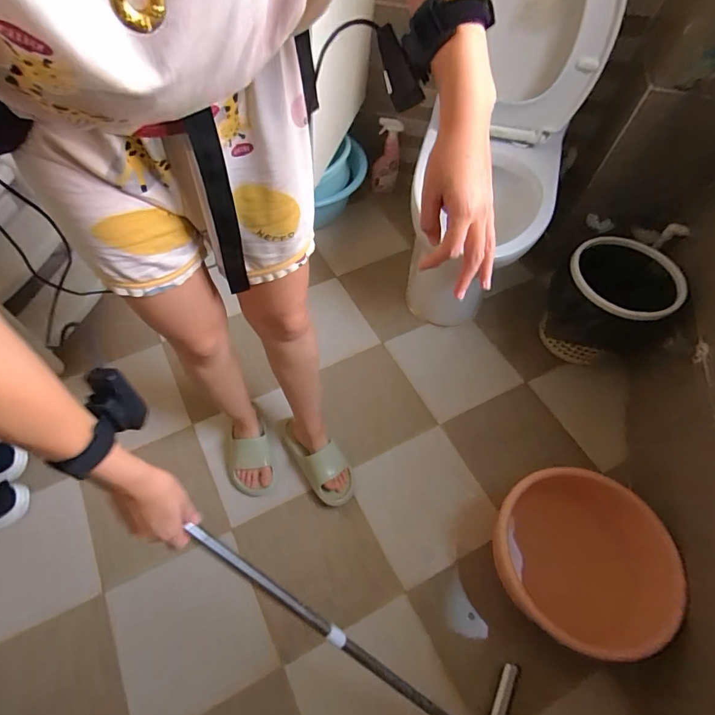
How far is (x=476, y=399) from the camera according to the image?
124.3 centimetres

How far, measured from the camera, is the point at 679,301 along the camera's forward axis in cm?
107.8

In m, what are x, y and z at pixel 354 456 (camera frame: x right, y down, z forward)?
(-0.012, 0.257, 1.067)

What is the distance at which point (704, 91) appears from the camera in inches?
41.51

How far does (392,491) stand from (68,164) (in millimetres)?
916

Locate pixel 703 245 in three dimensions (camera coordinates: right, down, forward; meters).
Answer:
(0.849, -0.273, 1.121)

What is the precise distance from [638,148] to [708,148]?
0.461 ft

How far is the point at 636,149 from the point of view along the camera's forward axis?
118.0cm

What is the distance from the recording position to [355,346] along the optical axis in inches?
49.16

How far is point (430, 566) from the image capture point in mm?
947

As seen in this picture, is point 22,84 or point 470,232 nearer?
point 22,84

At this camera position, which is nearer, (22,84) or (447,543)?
(22,84)

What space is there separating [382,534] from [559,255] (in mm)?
964

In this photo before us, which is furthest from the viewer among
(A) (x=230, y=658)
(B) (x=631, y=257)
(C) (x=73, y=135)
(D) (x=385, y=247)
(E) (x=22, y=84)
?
(D) (x=385, y=247)

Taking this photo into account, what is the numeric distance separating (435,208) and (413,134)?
1.199 m

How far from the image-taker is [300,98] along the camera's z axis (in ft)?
1.698

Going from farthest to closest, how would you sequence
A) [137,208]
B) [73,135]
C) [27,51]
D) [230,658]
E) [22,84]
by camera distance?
[230,658], [137,208], [73,135], [22,84], [27,51]

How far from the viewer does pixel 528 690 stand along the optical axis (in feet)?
2.733

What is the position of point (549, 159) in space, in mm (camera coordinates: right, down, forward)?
(492, -513, 1151)

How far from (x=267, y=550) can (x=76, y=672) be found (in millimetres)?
447

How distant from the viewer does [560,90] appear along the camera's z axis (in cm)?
106.5

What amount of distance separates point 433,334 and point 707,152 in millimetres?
788

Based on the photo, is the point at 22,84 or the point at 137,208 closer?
the point at 22,84
